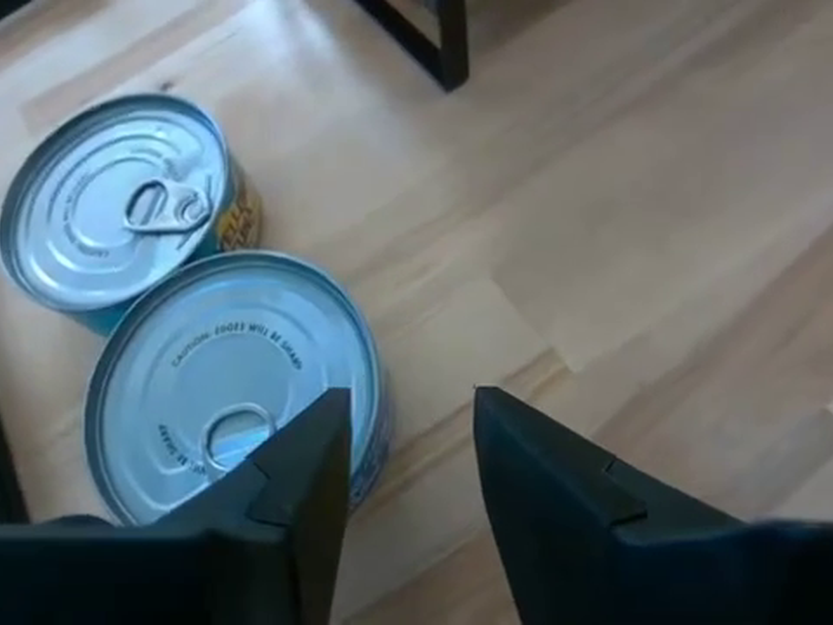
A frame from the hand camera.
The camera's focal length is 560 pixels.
[request] Verify: TCP axis passes within 0.031 meters of the blue-labelled tin at (217, 372). (yes/no)
[reply] No.
[request] L/R offset to the yellow-labelled tin at (124, 193) from the tips? [m]
[reply] left 0.094
[request] From the end effector's own viewpoint, up or down to point at the yellow-labelled tin at (124, 193)?
[reply] up
[request] How far past the fingertips, in the pointing direction, is the blue-labelled tin at (217, 372)? [m]
[reply] 0.048
[request] Depth estimate for the yellow-labelled tin at (124, 193), please. [m]
[reply] 0.192
